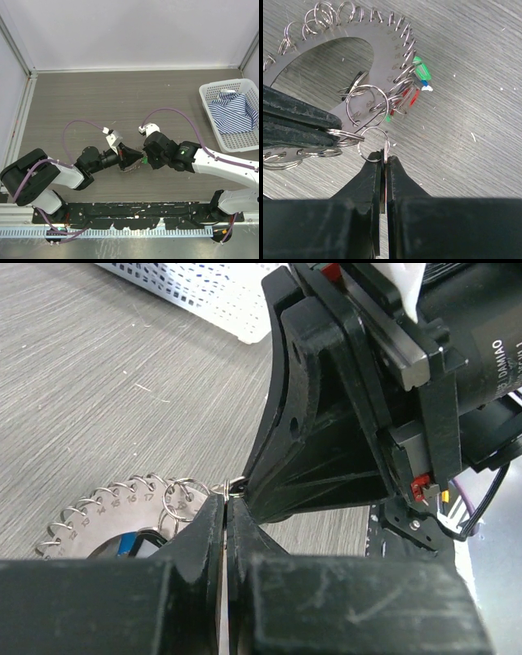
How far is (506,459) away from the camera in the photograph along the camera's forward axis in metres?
0.346

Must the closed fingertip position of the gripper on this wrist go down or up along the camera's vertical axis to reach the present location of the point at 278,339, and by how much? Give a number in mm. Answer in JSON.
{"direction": "up", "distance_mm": 63}

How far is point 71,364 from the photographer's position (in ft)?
1.038

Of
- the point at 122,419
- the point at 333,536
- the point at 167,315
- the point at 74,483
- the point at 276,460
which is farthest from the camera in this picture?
the point at 167,315

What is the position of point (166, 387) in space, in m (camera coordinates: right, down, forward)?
(-0.098, -0.074, 0.356)

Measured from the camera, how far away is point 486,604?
1.212 feet

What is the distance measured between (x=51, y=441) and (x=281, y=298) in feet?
0.736

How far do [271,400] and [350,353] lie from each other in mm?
58

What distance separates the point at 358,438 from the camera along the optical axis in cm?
15.2

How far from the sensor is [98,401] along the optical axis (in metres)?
0.305

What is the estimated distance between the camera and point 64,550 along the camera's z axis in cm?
17.9

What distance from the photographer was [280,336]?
12.7 cm

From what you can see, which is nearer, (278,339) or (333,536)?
(278,339)

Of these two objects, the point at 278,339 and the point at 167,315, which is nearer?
the point at 278,339

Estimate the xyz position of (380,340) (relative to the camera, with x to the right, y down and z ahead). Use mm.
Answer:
(31, -31, 96)

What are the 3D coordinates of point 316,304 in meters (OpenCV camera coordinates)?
(0.016, -0.045, 0.105)

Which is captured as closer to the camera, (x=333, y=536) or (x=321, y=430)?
(x=321, y=430)

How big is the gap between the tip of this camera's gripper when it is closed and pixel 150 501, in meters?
0.043

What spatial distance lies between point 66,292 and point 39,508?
0.276 m

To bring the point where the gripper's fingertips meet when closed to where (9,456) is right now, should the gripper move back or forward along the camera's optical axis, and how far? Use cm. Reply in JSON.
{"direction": "forward", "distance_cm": 8.8}

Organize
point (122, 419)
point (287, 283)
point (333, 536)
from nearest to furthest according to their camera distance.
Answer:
point (287, 283) < point (122, 419) < point (333, 536)

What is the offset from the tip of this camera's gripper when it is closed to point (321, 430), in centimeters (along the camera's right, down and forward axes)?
(3.7, -2.9, -1.9)

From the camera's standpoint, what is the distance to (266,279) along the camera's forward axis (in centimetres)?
12.6

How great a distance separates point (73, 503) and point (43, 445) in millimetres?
55

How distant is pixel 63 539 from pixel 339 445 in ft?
0.497

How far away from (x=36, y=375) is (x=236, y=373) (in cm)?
21.8

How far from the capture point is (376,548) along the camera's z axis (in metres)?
0.351
